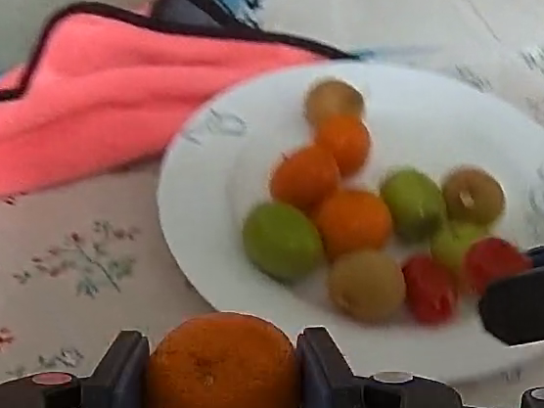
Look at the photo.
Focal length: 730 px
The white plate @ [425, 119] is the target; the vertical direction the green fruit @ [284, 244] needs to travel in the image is up.
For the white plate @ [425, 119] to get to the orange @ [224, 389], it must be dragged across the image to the left.
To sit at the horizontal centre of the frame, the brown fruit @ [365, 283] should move left.
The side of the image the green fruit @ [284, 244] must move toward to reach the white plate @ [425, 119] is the right.
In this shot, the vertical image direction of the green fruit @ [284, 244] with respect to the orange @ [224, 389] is up.
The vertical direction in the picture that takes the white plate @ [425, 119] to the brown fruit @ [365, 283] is down.
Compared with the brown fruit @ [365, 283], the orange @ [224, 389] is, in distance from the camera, closer.
